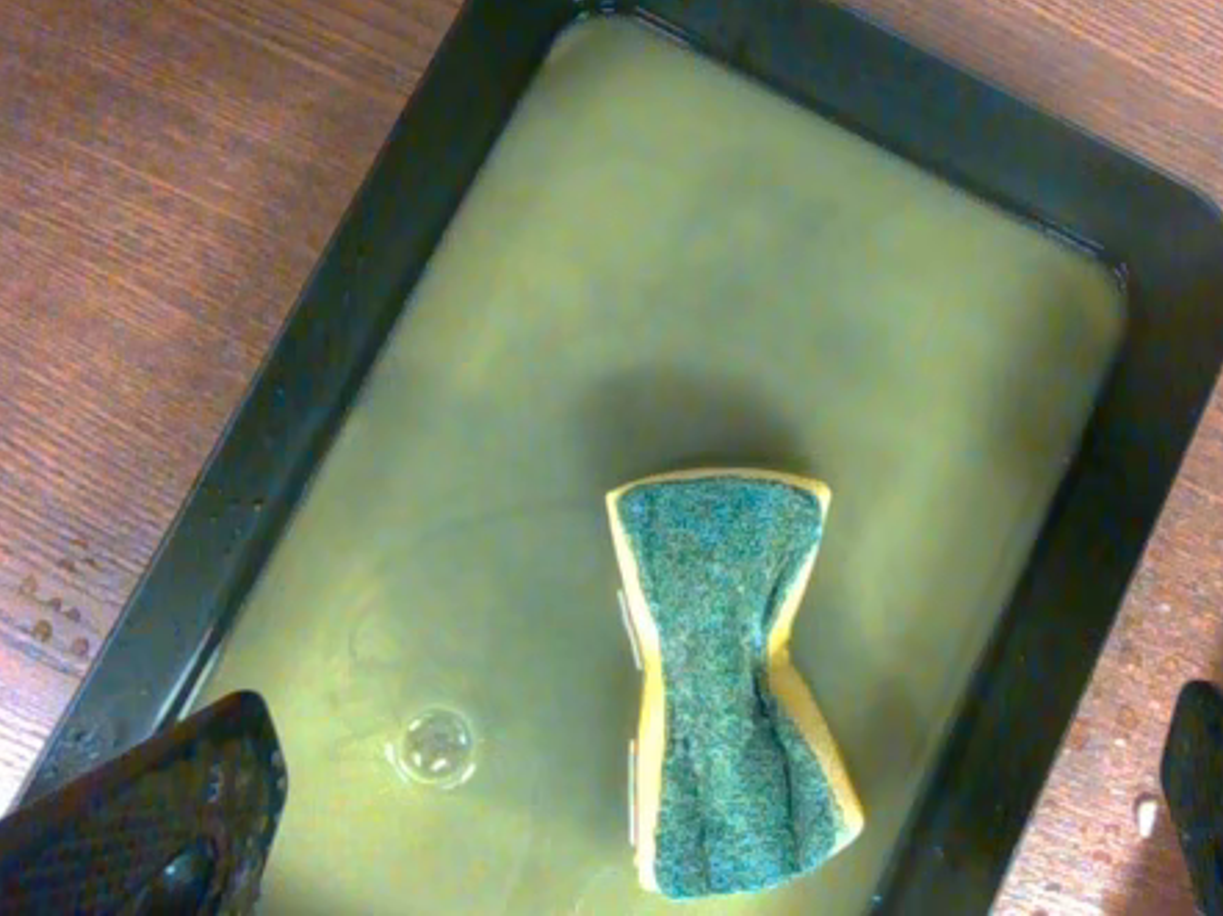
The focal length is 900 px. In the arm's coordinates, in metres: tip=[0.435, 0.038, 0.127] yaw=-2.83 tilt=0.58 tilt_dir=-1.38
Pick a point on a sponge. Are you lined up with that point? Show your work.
Sponge: pixel (742, 801)
Where the gripper would land: (685, 630)
Gap right in the image: about 0.013 m
Gap up in the image: about -0.037 m
Image right, in the arm's axes = (cos(yaw), sin(yaw)) = (cos(-2.83), sin(-2.83)) = (-0.952, -0.307)
Image up, in the arm's axes = (-sin(yaw), cos(yaw)) = (0.307, -0.952)
Move = gap right * image right + gap up * image up = 0.013 * (-0.952, -0.307) + (-0.037) * (0.307, -0.952) = (-0.024, 0.031) m
Goal = tip + move = (0.435, 0.038) + (-0.024, 0.031) = (0.411, 0.069) m
Distance to move = sqrt((-0.024)^2 + 0.031^2) = 0.039 m
Lined up (within 0.02 m)? 0.039 >= 0.02, so no
